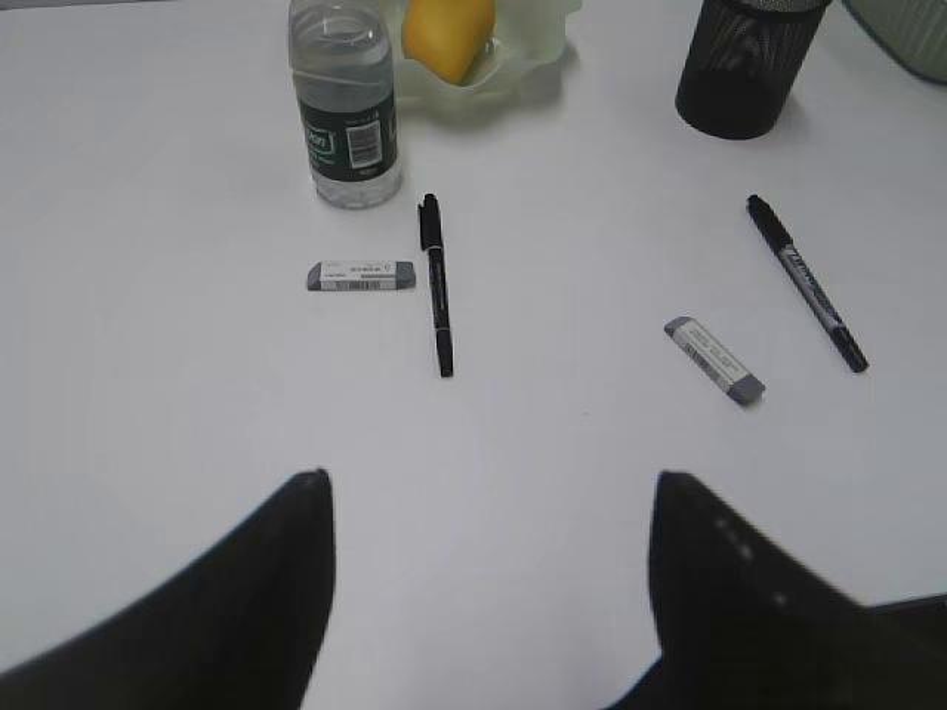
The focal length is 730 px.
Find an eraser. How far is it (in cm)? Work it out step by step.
Position in the image: (360, 274)
Opposite edges: (308, 275), (415, 275)
Size in the image = 415 - 308 = 107 px
True size ≈ 6.5 cm
Depth = focal length · true size / size in the image = 730 · 6.5 / 107 = 44.3 cm
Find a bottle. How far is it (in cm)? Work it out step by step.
Position in the image: (345, 120)
Opposite edges: (298, 106), (394, 100)
Size in the image = √((394 - 298)² + (106 - 100)²) = 96 px
True size ≈ 5.6 cm
Depth = focal length · true size / size in the image = 730 · 5.6 / 96 = 42.6 cm
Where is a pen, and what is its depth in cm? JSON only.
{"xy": [437, 280], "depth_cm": 44.0}
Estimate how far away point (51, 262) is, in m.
0.452
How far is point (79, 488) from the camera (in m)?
0.364
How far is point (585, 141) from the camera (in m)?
0.539
